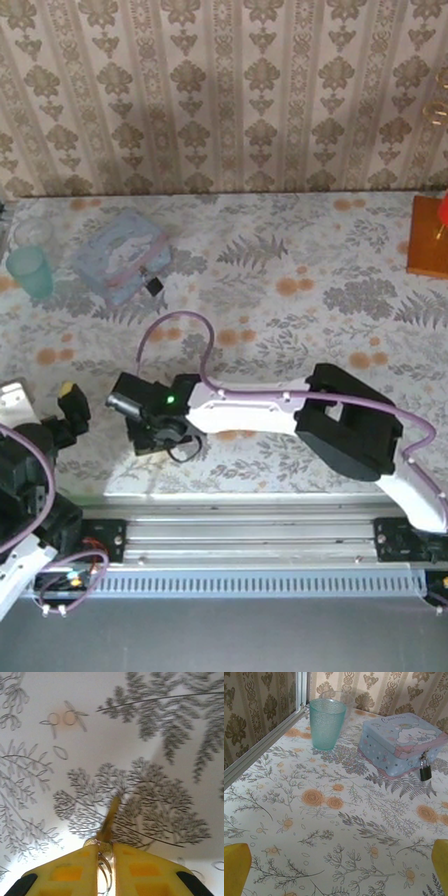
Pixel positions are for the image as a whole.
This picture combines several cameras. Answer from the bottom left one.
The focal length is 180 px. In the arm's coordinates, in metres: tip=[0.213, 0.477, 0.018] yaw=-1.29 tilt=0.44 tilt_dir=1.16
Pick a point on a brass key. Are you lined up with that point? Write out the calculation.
Brass key: pixel (109, 815)
Where the gripper would land: (107, 851)
Error right in the picture ≈ 0.002 m
Error up in the picture ≈ 0.020 m
Picture right, in the arm's axes = (cos(yaw), sin(yaw)) = (cos(-1.29), sin(-1.29)) = (0.277, -0.961)
Picture up, in the arm's axes = (-sin(yaw), cos(yaw)) = (0.961, 0.277)
Move = error right × picture right + error up × picture up = 0.002 × (0.277, -0.961) + 0.020 × (0.961, 0.277) = (0.020, 0.004) m
New position = tip + move = (0.213, 0.477) + (0.020, 0.004) = (0.233, 0.481) m
Length of the move = √(0.020² + 0.004²) = 0.02040 m
Lined up (within 0.02 m)? 0.02040 ≥ 0.02, so no
